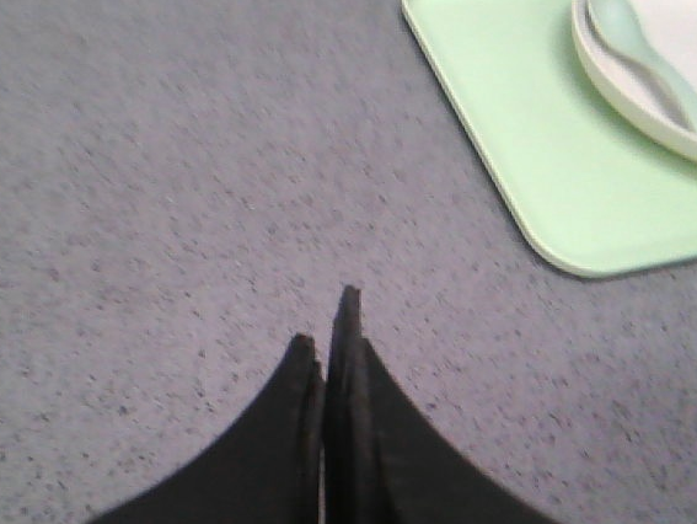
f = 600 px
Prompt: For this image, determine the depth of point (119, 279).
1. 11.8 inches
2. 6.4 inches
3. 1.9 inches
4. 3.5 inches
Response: 1

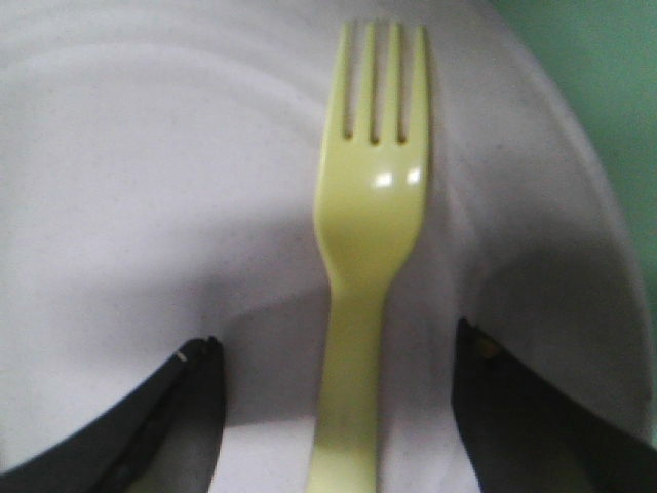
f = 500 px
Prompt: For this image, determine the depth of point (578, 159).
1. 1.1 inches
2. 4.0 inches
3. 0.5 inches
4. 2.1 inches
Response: 2

